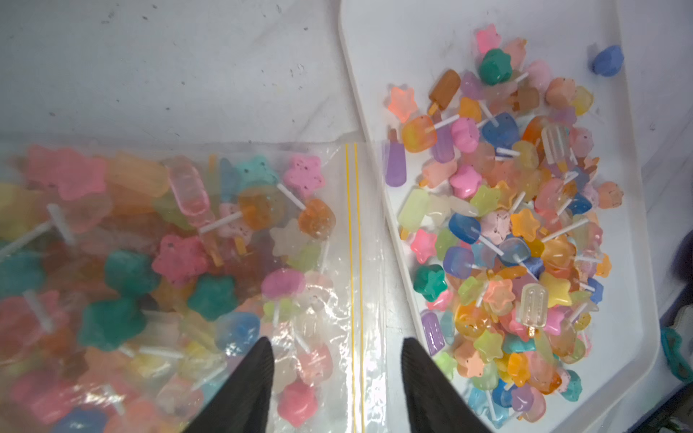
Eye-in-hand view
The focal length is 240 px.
Query: What's the planar correction from the current tool axis to the white tray seen at (405, 39)?
Result: 43 millimeters to the right, then 112 millimeters up
Query: Along the approach direction, how far is the white tray seen at (405, 39) past the fingertips?
Result: 133 millimeters
Query: what's the side-to-side gap from the fingers to the ziploc bag seen at (169, 254)
Result: 82 millimeters to the left
Query: What forward distance along the tool axis separates the fingertips from the ziploc bag seen at (169, 254)?
Result: 33 millimeters
